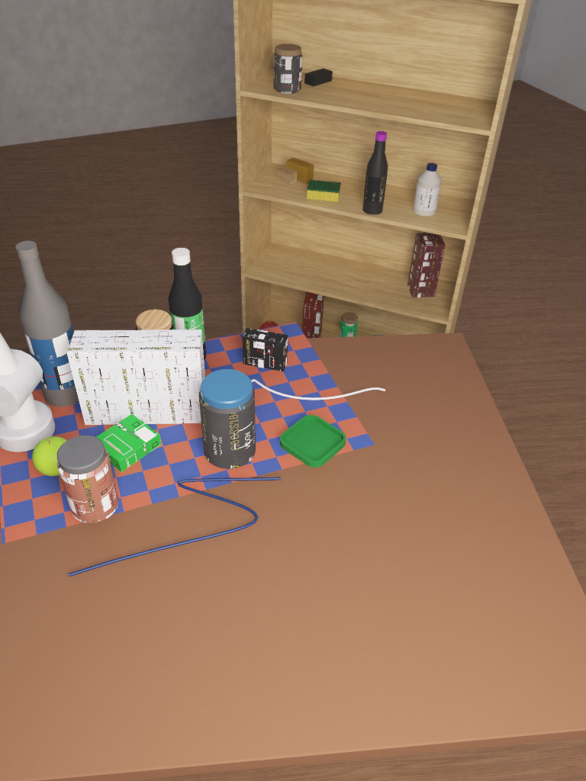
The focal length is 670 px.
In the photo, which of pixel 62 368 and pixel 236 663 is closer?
pixel 236 663

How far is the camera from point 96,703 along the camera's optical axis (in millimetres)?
803

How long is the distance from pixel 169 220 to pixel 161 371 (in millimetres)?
2279

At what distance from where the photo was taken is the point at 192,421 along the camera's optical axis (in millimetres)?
1158

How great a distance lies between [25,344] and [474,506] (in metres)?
1.92

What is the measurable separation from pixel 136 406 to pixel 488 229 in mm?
2526

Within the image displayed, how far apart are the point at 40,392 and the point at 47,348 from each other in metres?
0.15

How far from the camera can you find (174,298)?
3.883 ft

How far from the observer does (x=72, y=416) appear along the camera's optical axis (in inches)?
45.95

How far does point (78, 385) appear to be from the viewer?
109.0cm

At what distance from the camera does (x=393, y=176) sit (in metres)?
2.11

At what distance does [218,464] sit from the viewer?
1.08 m

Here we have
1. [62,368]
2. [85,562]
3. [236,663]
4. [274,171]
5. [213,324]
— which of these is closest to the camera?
[236,663]

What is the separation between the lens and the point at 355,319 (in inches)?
95.69

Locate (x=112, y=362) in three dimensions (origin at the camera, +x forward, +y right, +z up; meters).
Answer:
(1.062, -0.288, 0.044)

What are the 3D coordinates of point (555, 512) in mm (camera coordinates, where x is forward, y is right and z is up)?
(1933, 762, -354)

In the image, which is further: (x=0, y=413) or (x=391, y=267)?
(x=391, y=267)
